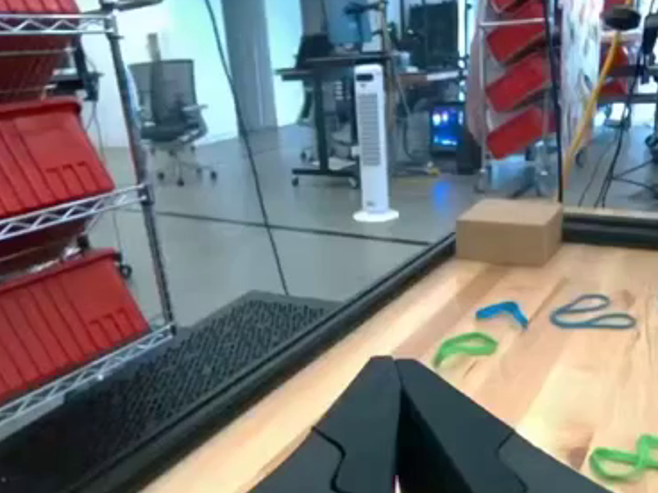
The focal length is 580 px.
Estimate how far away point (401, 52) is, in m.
4.26
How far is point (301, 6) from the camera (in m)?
4.59
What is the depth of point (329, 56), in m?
4.15
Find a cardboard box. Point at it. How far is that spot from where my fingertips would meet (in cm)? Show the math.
Where the fingertips would meet: at (400, 389), depth ≈ 11.0 cm
Cardboard box: at (510, 229), depth ≈ 66.8 cm
Forward = object depth − fingertip depth = 66.8 − 11.0 = 55.8 cm
Right of the fingertips ≈ 17.9 cm
Down from the fingertips ≈ -8.6 cm
Straight-line distance = √(forward² + right² + down²) = √(55.8² + 17.9² + (-8.6)²) = 59.2 cm
